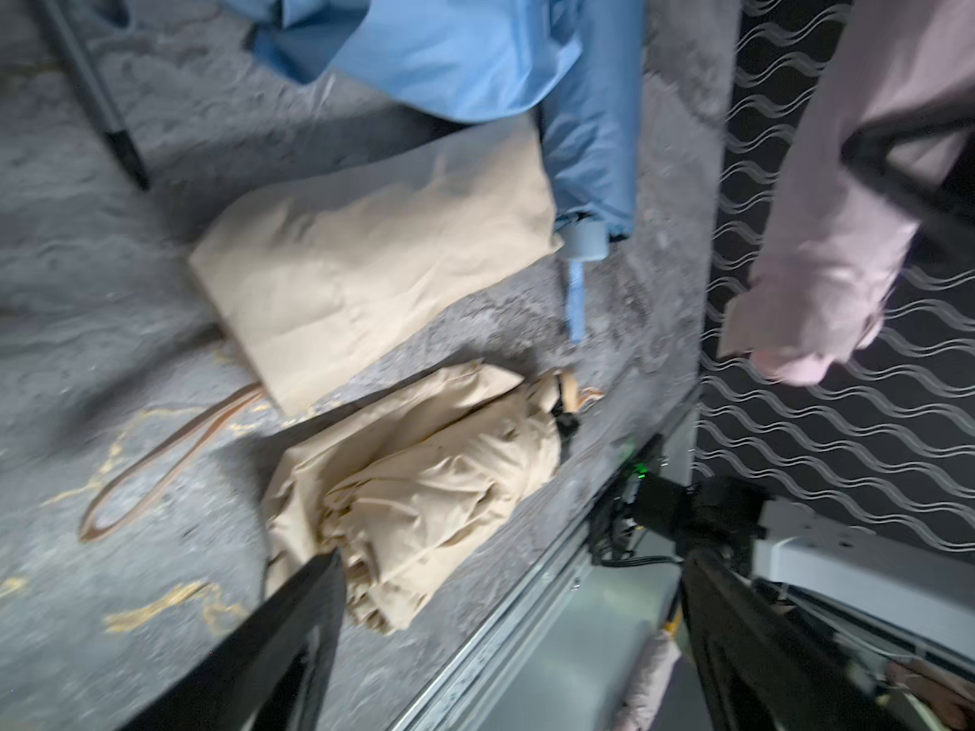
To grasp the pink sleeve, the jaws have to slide right.
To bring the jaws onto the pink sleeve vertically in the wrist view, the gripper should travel 11.0 cm up.
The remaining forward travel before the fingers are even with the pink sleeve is 11.7 cm.
